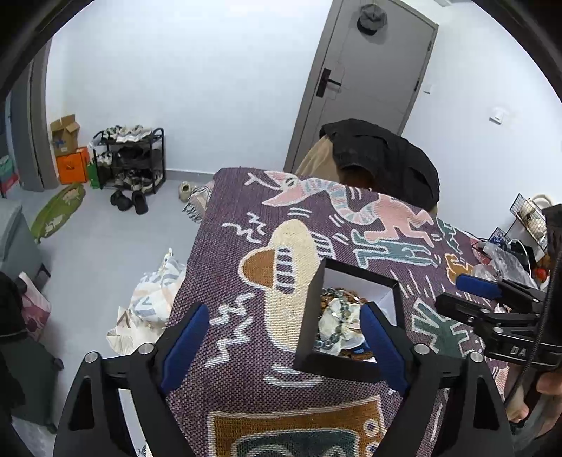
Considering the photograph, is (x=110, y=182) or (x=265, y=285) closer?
(x=265, y=285)

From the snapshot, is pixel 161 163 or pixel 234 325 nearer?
pixel 234 325

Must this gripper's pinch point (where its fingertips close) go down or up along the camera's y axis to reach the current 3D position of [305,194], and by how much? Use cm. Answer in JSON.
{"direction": "up", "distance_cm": 13.8}

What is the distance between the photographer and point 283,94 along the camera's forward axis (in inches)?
50.04

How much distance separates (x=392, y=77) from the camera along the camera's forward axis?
44.38 inches

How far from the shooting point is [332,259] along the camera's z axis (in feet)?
0.786

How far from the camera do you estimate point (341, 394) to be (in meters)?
0.182

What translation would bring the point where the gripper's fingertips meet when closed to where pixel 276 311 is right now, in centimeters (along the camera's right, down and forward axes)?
(-0.7, 4.3, 11.2)

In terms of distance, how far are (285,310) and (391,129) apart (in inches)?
72.26

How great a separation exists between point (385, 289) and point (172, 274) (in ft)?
1.403

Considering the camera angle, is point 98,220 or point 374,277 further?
point 98,220

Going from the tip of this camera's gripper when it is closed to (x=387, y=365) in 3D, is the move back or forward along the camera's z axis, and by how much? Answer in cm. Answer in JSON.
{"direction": "back", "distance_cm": 5.5}

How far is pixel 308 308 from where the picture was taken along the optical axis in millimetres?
226

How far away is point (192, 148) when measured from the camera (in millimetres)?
1502

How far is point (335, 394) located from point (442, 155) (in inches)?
59.65

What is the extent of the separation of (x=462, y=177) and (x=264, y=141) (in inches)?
55.61

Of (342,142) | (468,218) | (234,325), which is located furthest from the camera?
(468,218)

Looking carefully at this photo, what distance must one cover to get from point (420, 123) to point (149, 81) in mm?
2084

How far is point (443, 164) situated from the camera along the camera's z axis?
104.6 centimetres

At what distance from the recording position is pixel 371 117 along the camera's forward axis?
139.6 centimetres

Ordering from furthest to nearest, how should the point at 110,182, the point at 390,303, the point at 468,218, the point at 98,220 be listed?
the point at 110,182 → the point at 98,220 → the point at 468,218 → the point at 390,303

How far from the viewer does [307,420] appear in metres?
0.154

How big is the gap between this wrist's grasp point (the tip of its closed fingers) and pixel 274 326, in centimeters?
11.3

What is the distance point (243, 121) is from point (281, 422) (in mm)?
1672

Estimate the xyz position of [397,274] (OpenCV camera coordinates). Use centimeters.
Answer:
(19.8, 5.2, 33.7)

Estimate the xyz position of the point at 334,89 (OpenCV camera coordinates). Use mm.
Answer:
(376, -1120, 1243)

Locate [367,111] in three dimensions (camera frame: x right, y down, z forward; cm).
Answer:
(65.5, -103.2, 135.9)
